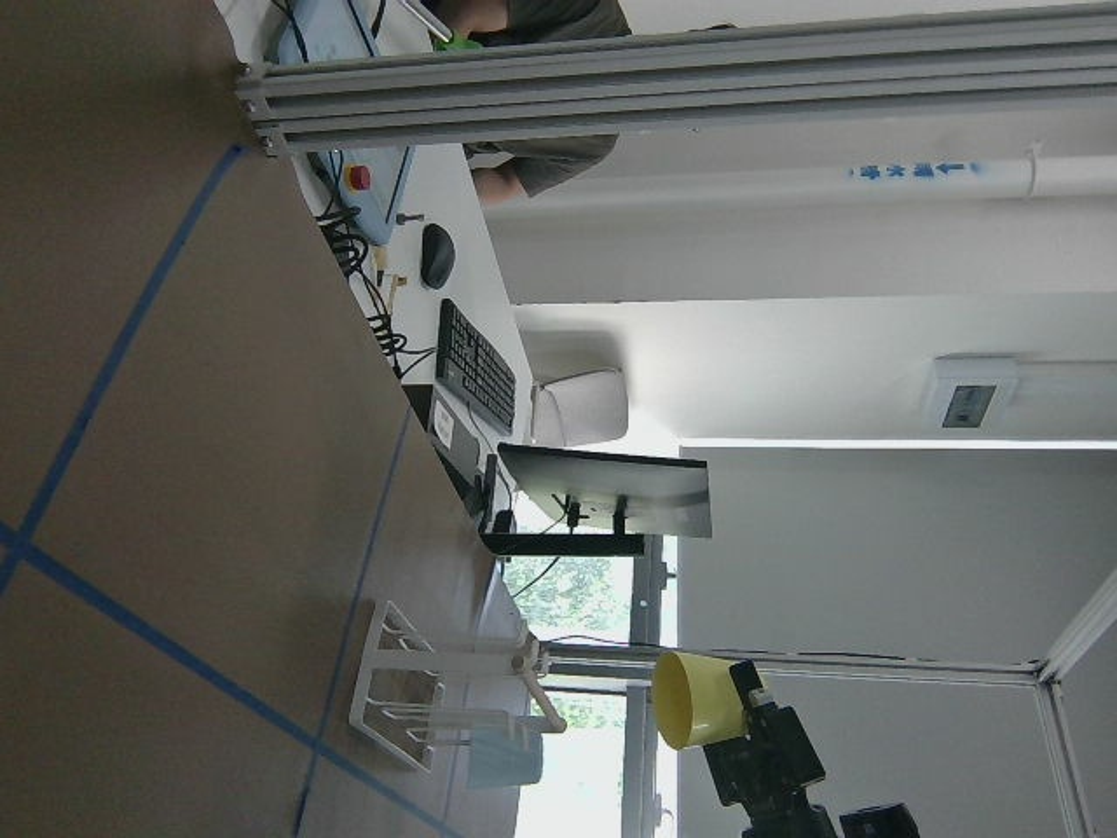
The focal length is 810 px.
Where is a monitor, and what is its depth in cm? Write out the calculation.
Location: (650, 496)
Edge pixels: (519, 484), (709, 500)
Apparent size = sqrt((709 - 519)^2 + (500 - 484)^2) = 191 px
True size ≈ 31.3 cm
Distance from the camera = focal length * true size / apparent size = 810 * 31.3 / 191 = 132.7 cm
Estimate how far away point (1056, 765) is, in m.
1.359
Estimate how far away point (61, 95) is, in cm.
46.6
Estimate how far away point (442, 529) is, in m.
1.087
